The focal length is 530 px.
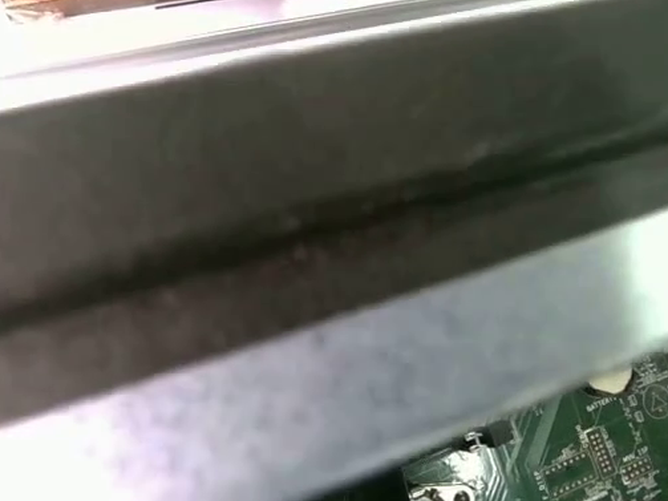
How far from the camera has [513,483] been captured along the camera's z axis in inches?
6.75

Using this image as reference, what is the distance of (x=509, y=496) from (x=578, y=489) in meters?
0.026

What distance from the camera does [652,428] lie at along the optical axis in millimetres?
186

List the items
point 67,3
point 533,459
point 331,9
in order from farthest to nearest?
point 331,9
point 67,3
point 533,459

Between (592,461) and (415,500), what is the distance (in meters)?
0.068

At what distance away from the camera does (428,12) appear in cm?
23.6

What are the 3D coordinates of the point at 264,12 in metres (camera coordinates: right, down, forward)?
(-0.028, -0.098, 0.221)

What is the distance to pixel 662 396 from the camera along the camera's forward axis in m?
0.189

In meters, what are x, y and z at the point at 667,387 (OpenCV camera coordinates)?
(0.125, 0.051, 0.191)

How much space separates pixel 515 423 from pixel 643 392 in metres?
0.053

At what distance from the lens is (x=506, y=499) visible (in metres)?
0.170

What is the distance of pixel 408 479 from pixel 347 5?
190mm

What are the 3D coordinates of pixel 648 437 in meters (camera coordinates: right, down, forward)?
(0.114, 0.068, 0.185)

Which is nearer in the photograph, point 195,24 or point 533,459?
point 533,459

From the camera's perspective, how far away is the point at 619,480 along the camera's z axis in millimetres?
179

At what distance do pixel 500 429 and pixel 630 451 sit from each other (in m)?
0.062

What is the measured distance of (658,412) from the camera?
18.8cm

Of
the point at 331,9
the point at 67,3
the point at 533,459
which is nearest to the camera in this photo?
the point at 533,459

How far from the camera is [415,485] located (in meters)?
0.162

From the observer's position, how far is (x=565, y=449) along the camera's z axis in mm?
177

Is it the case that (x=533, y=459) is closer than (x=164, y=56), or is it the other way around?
(x=533, y=459)
